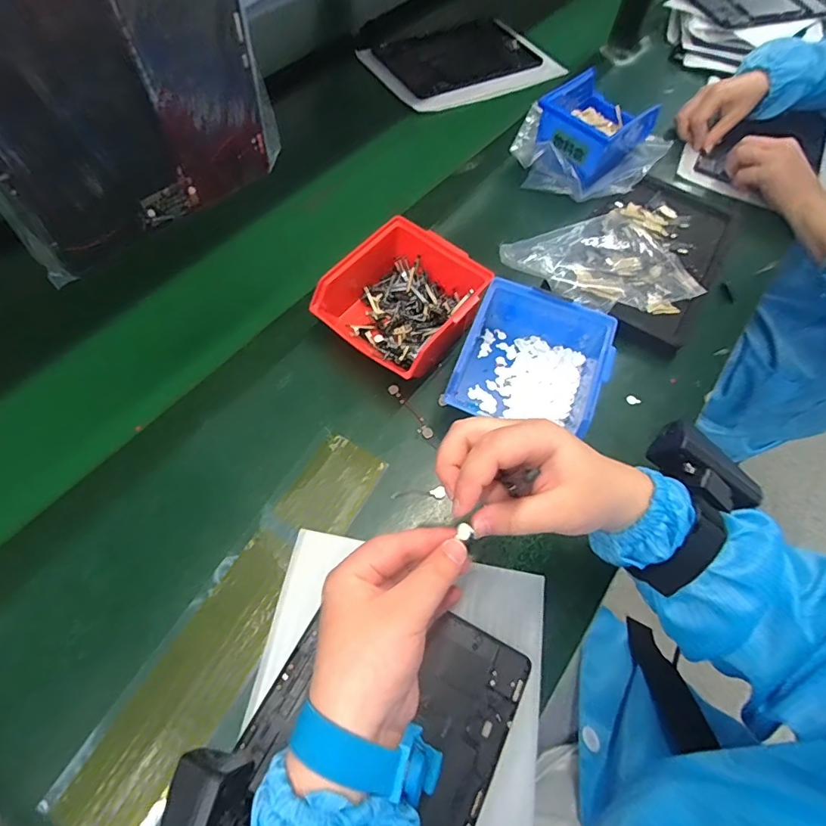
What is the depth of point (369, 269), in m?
0.425
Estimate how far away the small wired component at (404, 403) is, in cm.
43.9
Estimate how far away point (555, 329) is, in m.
0.403
